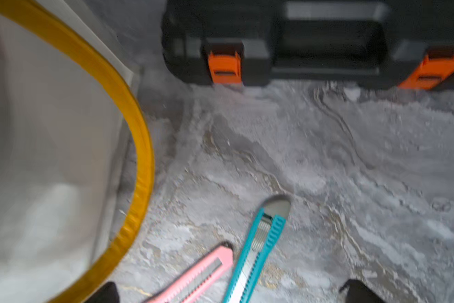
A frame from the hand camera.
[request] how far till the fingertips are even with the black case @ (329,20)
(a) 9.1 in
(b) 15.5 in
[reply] a
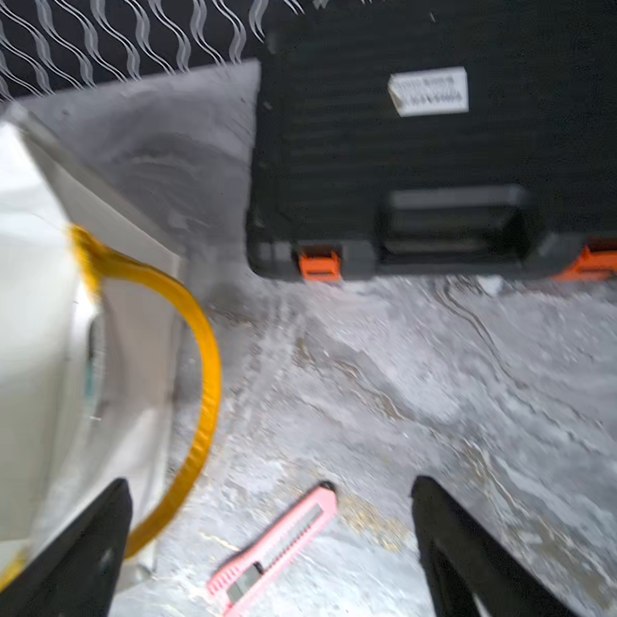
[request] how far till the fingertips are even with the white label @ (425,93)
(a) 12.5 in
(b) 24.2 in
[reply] a
